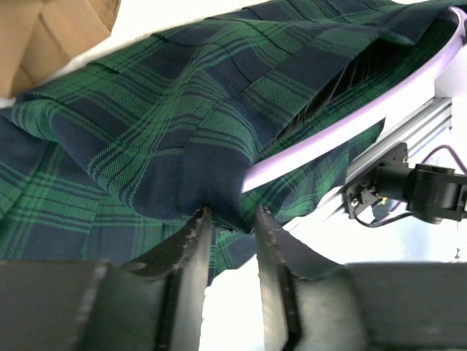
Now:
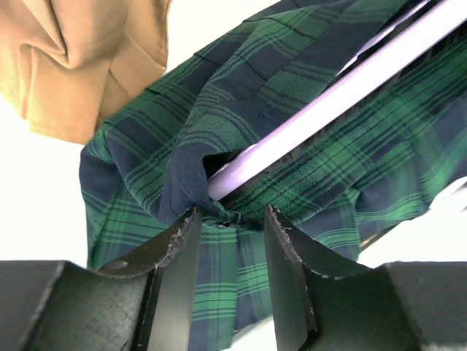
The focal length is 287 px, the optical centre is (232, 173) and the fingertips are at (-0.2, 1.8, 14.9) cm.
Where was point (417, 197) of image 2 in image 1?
[310, 198]
